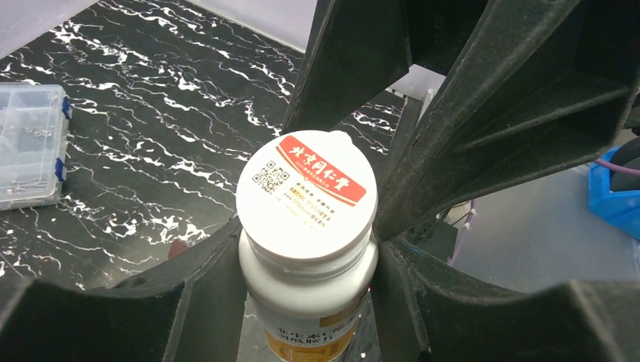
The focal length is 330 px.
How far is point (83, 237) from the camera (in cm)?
44.9
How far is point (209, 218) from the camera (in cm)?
50.4
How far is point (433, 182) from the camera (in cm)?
9.8
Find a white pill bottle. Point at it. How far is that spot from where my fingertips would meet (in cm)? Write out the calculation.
Where the fingertips would meet: at (308, 223), depth ≈ 14.9 cm
White pill bottle: at (307, 191), depth ≈ 8.9 cm
Forward = object depth - fingertip depth = 8.9 - 14.9 = -6.0 cm
Right of the fingertips ≈ 0.1 cm
Down from the fingertips ≈ -1.6 cm
Straight-line distance = √(forward² + right² + down²) = √((-6.0)² + 0.1² + (-1.6)²) = 6.2 cm
